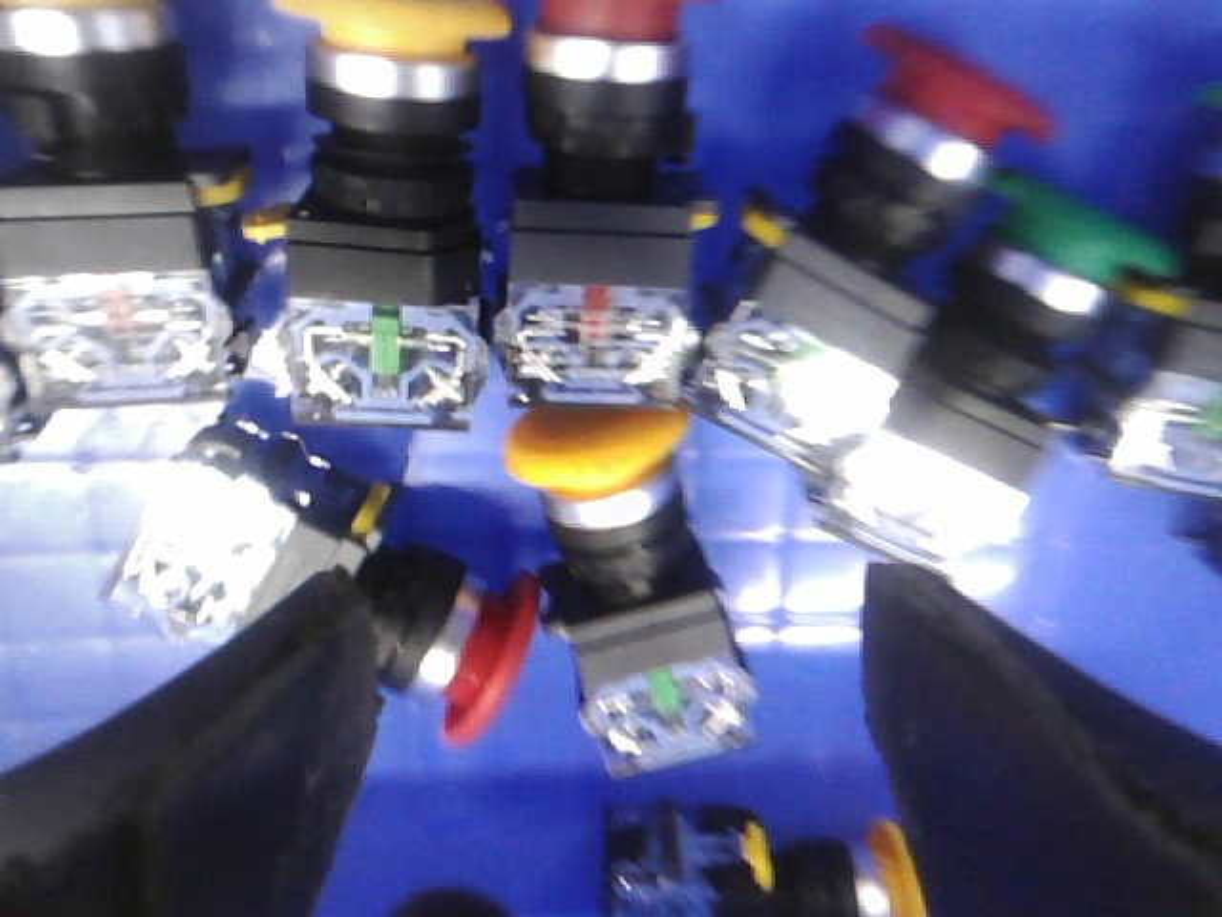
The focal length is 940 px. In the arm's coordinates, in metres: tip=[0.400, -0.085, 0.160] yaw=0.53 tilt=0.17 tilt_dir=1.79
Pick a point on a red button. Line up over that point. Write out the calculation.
Red button: at (493, 660)
Where the gripper would land: (586, 530)
Gap right in the picture ~ -0.016 m
Gap up in the picture ~ -0.028 m
Picture right, in the arm's axes = (cos(yaw), sin(yaw)) = (cos(0.53), sin(0.53)) = (0.863, 0.506)
Picture up, in the arm's axes = (-sin(yaw), cos(yaw)) = (-0.506, 0.863)
Move = gap right * picture right + gap up * picture up = -0.016 * (0.863, 0.506) + (-0.028) * (-0.506, 0.863) = (0.000, -0.032) m
Target = tip + move = (0.400, -0.085) + (0.000, -0.032) = (0.400, -0.117) m
Length of the move = sqrt(0.000**2 + (-0.032)**2) = 0.032 m
Lined up before moving (within 0.02 m)? 0.032 >= 0.02, so no
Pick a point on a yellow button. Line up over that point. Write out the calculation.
Yellow button: at (594, 446)
Where the gripper would land: (586, 530)
Gap right in the picture ~ 0.001 m
Gap up in the picture ~ 0.018 m
Picture right, in the arm's axes = (cos(yaw), sin(yaw)) = (cos(0.53), sin(0.53)) = (0.863, 0.506)
Picture up, in the arm's axes = (-sin(yaw), cos(yaw)) = (-0.506, 0.863)
Move = gap right * picture right + gap up * picture up = 0.001 * (0.863, 0.506) + 0.018 * (-0.506, 0.863) = (-0.008, 0.016) m
Target = tip + move = (0.400, -0.085) + (-0.008, 0.016) = (0.392, -0.069) m
Length of the move = sqrt((-0.008)**2 + 0.016**2) = 0.018 m
Lined up before moving (within 0.02 m)? 0.018 < 0.02, so yes
